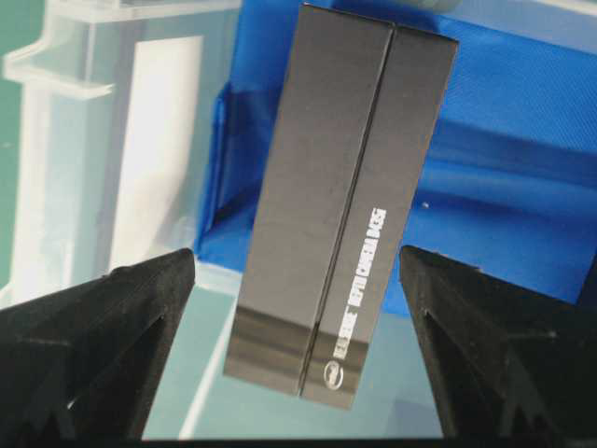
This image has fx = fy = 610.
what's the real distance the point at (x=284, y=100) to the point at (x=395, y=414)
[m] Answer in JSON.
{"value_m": 0.22}
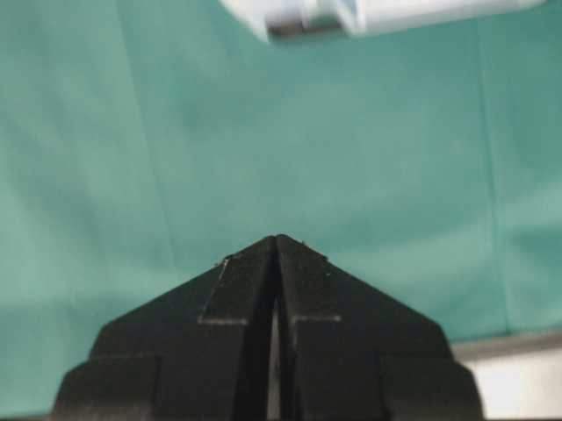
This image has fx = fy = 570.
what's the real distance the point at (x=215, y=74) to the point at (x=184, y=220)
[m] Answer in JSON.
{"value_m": 0.10}
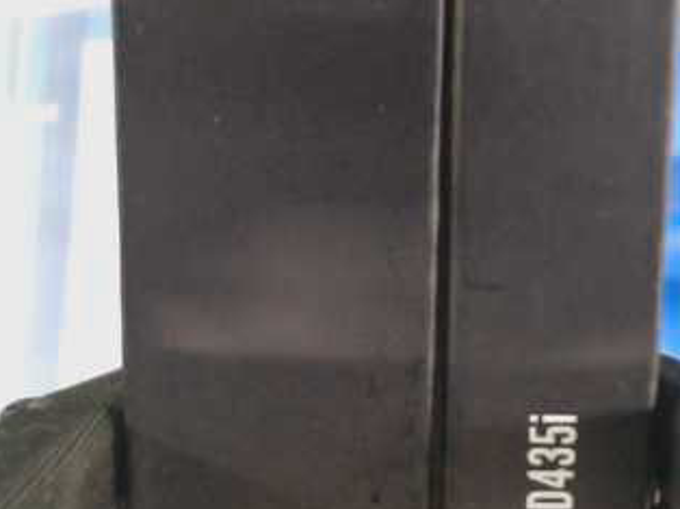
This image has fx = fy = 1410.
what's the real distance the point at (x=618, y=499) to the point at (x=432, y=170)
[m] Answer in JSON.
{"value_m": 0.04}
